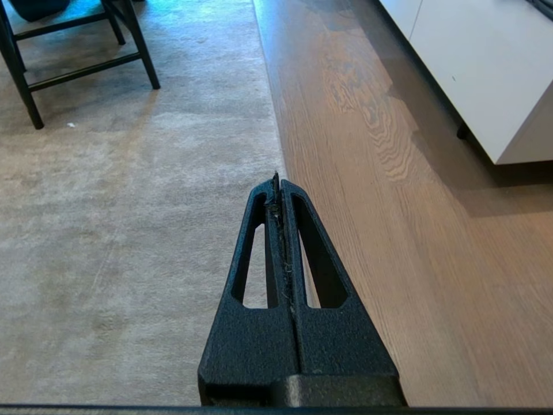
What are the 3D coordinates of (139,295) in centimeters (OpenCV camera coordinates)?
(-30.4, 19.4, 79.8)

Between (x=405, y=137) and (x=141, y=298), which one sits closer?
(x=141, y=298)

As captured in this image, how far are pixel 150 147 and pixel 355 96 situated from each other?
0.69m

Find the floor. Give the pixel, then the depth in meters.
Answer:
(394, 230), 0.933 meters

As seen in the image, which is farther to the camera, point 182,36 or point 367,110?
point 182,36

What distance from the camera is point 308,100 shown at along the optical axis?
1.25 m

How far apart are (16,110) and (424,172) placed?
1.31m

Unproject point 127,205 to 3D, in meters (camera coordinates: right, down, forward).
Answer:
(-0.391, -0.005, 0.950)

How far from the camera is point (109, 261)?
84.4cm

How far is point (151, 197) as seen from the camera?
0.97 metres

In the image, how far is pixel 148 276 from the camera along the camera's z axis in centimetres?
82.7

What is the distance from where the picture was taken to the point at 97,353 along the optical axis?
28.30 inches

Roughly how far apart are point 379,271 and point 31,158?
1019 millimetres

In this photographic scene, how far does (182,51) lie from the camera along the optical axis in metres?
1.44

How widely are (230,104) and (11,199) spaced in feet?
2.31

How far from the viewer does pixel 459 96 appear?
3.441 feet

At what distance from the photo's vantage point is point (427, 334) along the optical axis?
77.6cm

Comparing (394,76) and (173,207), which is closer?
(173,207)
